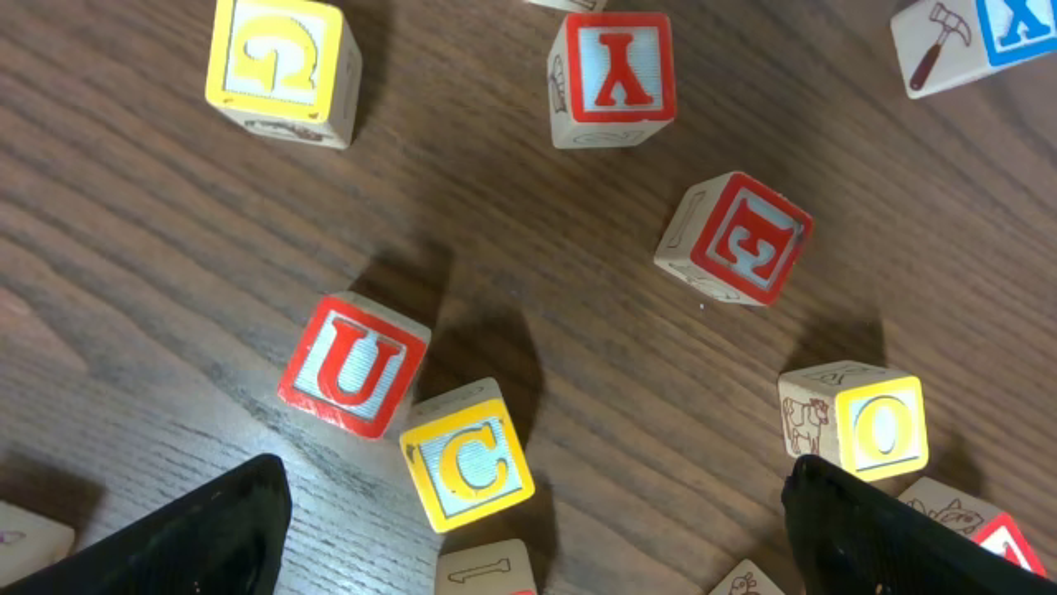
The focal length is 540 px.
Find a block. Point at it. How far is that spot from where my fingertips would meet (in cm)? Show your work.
Where the fingertips would meet: at (526, 488), depth ≈ 9.5 cm
Block: at (459, 445), depth ≈ 14.4 cm
Forward = object depth − fingertip depth = 14.4 − 9.5 = 4.9 cm
Right of the fingertips ≈ -1.8 cm
Down from the fingertips ≈ 0.6 cm
Distance = √(forward² + right² + down²) = √(4.9² + (-1.8)² + 0.6²) = 5.3 cm
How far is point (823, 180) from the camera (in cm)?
18.9
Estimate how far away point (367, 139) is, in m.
0.167
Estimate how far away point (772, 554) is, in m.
0.192
